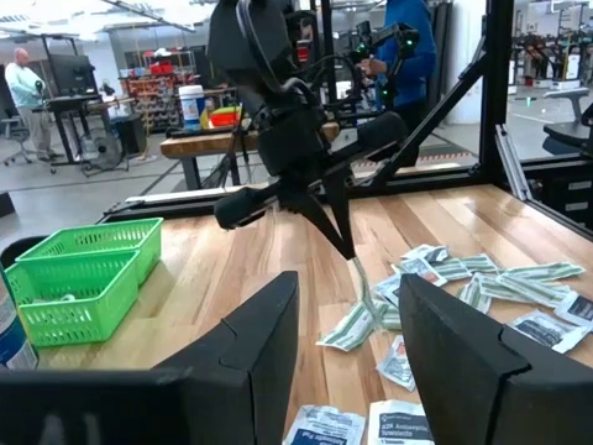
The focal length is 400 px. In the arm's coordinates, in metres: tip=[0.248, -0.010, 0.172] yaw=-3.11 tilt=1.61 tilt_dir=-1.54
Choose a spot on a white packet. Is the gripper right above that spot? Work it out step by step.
White packet: at (324, 425)
Where the gripper would land: below the picture
Error right in the picture ≈ -0.026 m
Error up in the picture ≈ 0.136 m
Picture right, in the arm's axes = (cos(yaw), sin(yaw)) = (cos(-3.11), sin(-3.11)) = (-1.000, -0.032)
Picture up, in the arm's axes = (-sin(yaw), cos(yaw)) = (0.032, -1.000)
Move = error right × picture right + error up × picture up = -0.026 × (-1.000, -0.032) + 0.136 × (0.032, -1.000) = (0.030, -0.135) m
Target = tip + move = (0.248, -0.010) + (0.030, -0.135) = (0.278, -0.145) m
Distance to move = √(0.030² + (-0.135)²) = 0.138 m
Lined up (within 0.02 m)? 0.138 ≥ 0.02, so no
